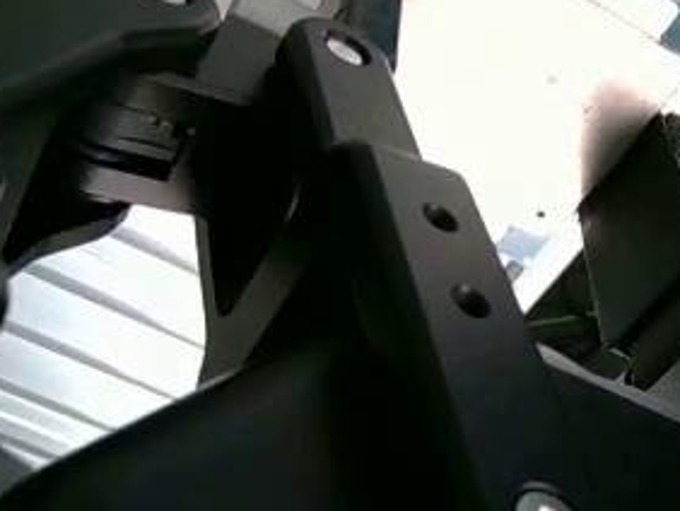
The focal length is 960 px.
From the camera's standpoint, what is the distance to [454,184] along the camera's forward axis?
0.317 feet

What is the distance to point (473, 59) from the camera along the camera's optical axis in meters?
0.144

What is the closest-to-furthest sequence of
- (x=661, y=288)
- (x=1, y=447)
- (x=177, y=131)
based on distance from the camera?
(x=1, y=447) → (x=177, y=131) → (x=661, y=288)

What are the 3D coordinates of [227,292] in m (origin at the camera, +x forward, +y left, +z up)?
(0.111, 0.012, -0.004)

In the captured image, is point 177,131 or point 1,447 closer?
point 1,447

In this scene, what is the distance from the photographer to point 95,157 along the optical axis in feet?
0.353

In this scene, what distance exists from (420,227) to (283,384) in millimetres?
19

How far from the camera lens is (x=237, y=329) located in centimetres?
10.7

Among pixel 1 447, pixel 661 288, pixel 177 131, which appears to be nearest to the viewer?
pixel 1 447

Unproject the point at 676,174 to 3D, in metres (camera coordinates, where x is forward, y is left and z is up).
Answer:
(0.140, -0.051, 0.012)

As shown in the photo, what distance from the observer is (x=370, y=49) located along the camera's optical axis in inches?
4.53

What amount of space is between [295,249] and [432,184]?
0.051 feet

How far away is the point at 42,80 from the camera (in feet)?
0.290

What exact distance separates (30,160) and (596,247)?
9.2 cm

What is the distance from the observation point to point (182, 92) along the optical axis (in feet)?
0.347

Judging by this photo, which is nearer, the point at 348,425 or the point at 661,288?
the point at 348,425

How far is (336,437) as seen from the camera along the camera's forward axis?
76 mm

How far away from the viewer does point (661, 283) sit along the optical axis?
13.5 centimetres

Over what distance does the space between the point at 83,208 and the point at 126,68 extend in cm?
1.7

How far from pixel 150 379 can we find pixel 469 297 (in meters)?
0.400

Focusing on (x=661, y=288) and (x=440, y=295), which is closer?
(x=440, y=295)

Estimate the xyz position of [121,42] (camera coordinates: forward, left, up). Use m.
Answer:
(0.098, 0.022, 0.021)

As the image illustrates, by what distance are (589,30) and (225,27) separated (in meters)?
0.055
